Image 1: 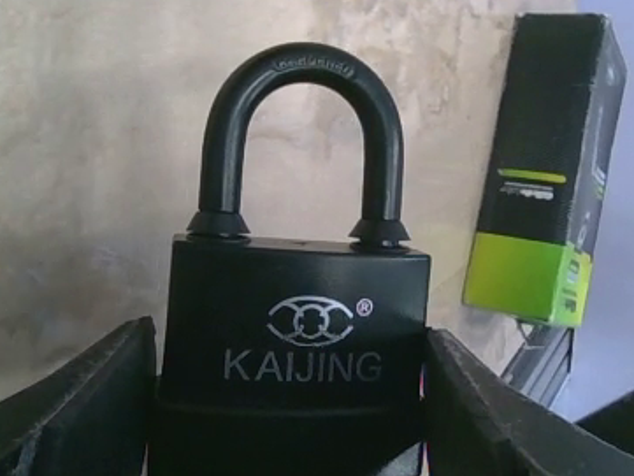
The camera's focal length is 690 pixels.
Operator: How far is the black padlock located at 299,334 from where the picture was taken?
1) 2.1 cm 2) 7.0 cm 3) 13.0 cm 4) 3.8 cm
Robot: 3)
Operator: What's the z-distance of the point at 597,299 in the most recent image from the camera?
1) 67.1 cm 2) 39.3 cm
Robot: 1)
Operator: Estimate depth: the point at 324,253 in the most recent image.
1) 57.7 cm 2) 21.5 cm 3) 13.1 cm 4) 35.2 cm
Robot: 3)
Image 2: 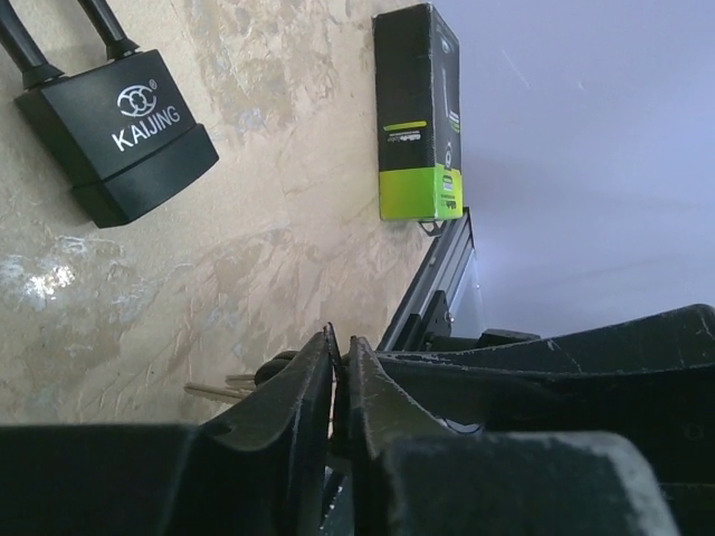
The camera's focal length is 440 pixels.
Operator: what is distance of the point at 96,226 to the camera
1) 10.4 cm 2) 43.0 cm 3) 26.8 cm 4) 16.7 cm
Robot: 4)
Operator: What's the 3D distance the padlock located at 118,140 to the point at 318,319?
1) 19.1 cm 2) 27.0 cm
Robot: 1)
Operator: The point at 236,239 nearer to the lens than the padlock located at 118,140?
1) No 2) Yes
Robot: 1)
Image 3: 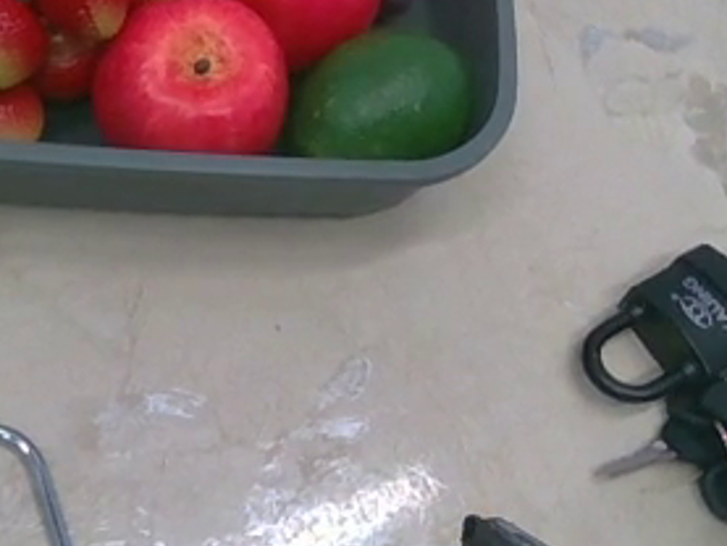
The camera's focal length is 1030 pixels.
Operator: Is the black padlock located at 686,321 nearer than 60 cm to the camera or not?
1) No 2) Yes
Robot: 2)
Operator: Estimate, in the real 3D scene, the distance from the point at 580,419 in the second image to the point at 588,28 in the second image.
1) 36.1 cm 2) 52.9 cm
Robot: 2)
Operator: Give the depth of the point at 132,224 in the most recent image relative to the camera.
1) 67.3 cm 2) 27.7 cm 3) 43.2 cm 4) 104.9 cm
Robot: 3)
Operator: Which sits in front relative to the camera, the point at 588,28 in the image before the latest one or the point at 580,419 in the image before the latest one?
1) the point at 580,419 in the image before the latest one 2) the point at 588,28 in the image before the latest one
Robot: 1)
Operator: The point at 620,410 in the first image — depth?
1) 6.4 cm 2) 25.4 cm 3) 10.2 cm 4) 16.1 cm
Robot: 4)
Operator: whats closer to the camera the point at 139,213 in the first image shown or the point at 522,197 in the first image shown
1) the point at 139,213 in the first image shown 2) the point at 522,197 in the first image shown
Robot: 1)
